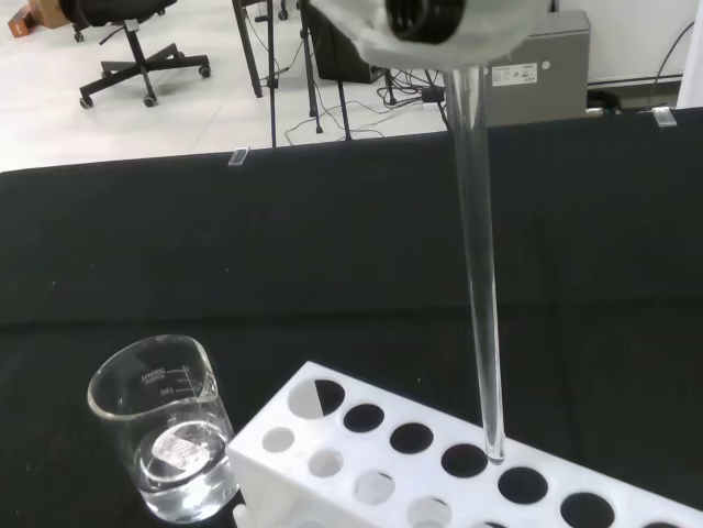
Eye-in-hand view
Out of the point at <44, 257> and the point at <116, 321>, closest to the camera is the point at <116, 321>.
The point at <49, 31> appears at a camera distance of 186.3 inches.
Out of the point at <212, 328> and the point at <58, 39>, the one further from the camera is the point at <58, 39>.
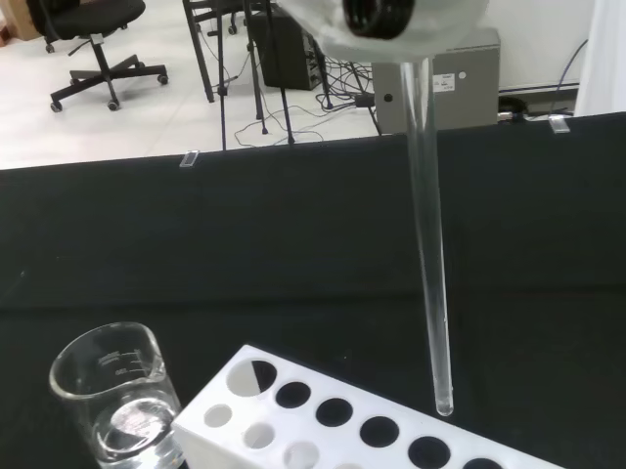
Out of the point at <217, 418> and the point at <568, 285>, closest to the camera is the point at <217, 418>.
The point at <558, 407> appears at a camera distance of 16.8 inches.
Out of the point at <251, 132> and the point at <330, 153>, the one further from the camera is the point at <251, 132>.
